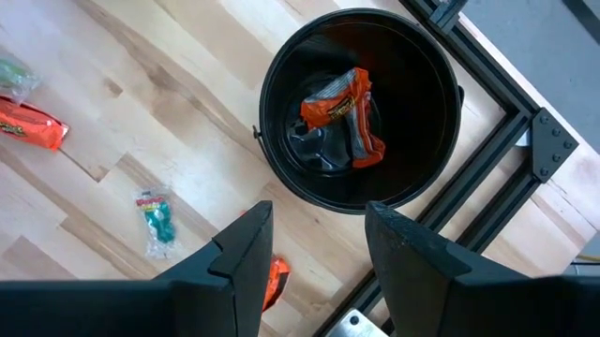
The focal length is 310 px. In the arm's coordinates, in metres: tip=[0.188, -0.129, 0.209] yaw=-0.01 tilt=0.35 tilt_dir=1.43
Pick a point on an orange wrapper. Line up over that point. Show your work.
Orange wrapper: pixel (28, 124)
Spot straight below the gripper: (306, 191)
Gap right in the image ≈ -0.257 m
Gap up in the image ≈ 0.056 m
Image right, in the arm's axes = (cos(yaw), sin(yaw)) = (cos(-0.01), sin(-0.01)) = (1.000, -0.010)
Image up, in the arm's axes = (-sin(yaw), cos(yaw)) = (0.010, 1.000)
Move = gap right × image right + gap up × image up = -0.257 × (1.000, -0.010) + 0.056 × (0.010, 1.000) = (-0.256, 0.059) m
New position = tip + move = (0.188, -0.129) + (-0.256, 0.059) = (-0.068, -0.070) m
Distance to move = √((-0.256)² + 0.059²) = 0.263 m
Lined up already (within 0.02 m)? 0.263 ≥ 0.02, so no
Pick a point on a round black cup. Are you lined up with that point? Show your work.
Round black cup: pixel (361, 37)
Spot straight below the gripper: (306, 191)
Gap right in the image ≈ 0.047 m
Gap up in the image ≈ 0.121 m
Image right, in the arm's axes = (cos(yaw), sin(yaw)) = (cos(-0.01), sin(-0.01)) = (1.000, -0.010)
Image up, in the arm's axes = (-sin(yaw), cos(yaw)) = (0.010, 1.000)
Move = gap right × image right + gap up × image up = 0.047 × (1.000, -0.010) + 0.121 × (0.010, 1.000) = (0.048, 0.121) m
New position = tip + move = (0.188, -0.129) + (0.048, 0.121) = (0.236, -0.008) m
Distance to move = √(0.048² + 0.121²) = 0.130 m
Lined up (within 0.02 m)? 0.130 ≥ 0.02, so no
